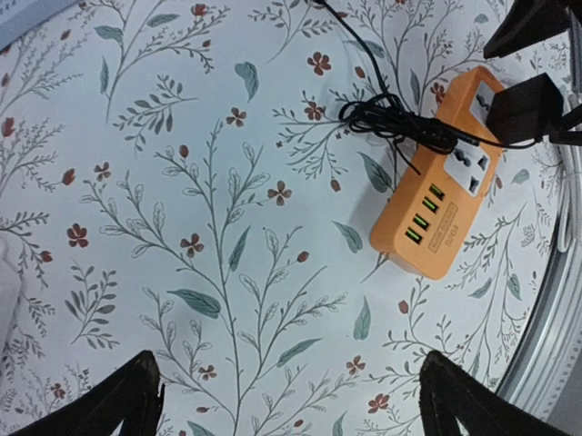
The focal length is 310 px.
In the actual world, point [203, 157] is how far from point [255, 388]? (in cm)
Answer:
15.7
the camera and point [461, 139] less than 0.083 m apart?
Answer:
no
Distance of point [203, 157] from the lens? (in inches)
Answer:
7.2
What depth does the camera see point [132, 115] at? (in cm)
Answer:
17.4
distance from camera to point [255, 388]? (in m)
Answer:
0.190
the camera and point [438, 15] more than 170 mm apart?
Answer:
yes
